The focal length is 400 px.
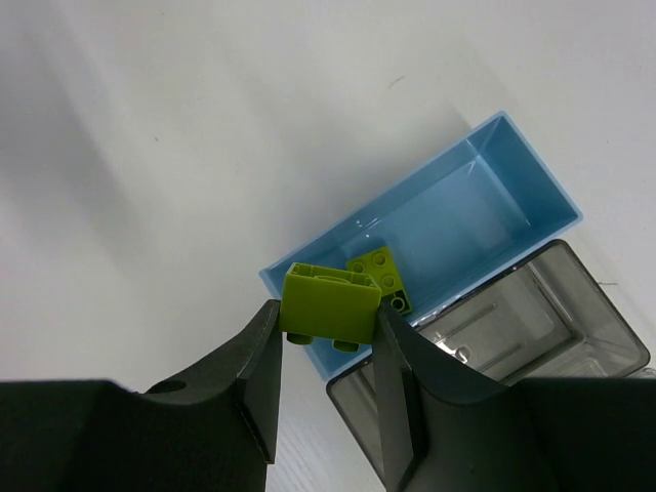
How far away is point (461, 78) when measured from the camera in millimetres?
300

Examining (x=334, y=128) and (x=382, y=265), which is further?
(x=334, y=128)

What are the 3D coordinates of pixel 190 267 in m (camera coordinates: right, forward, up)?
(-0.117, 0.324, -0.013)

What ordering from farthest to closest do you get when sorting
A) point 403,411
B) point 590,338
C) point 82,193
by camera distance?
1. point 82,193
2. point 590,338
3. point 403,411

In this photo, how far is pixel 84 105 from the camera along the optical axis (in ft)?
1.153

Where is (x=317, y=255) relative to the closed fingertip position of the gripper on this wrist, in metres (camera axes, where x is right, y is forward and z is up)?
(-0.010, 0.131, 0.018)

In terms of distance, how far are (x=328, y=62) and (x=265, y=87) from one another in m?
0.054

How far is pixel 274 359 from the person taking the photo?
115 millimetres

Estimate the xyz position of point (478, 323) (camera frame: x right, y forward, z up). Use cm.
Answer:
(10.1, 28.5, -5.1)

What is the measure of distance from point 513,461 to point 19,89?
0.475 m

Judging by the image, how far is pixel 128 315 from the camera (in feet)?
1.080

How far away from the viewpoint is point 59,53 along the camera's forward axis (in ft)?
1.180

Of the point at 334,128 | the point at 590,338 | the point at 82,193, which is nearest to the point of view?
the point at 590,338

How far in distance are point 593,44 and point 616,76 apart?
1.11 inches

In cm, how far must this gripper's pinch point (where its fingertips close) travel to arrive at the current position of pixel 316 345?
9.5

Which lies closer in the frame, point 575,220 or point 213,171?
point 575,220

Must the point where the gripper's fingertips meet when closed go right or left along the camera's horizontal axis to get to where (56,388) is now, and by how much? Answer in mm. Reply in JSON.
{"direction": "left", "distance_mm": 20}

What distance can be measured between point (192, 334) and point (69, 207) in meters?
0.159

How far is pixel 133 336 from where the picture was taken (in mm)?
327

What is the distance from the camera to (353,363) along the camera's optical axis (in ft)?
0.749

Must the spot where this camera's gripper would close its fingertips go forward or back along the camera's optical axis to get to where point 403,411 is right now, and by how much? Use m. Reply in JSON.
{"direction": "back", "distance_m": 0.067}

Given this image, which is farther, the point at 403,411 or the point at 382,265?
the point at 382,265

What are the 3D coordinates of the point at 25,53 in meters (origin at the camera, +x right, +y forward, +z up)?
(-0.284, 0.366, 0.180)

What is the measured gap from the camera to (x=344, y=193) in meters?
0.308

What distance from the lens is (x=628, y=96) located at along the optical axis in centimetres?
28.0

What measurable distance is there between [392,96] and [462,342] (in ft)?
0.624

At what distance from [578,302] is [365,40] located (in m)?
0.248
